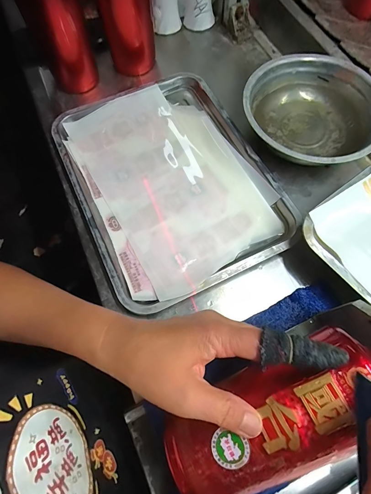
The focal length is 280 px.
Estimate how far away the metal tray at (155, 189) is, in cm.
40.1
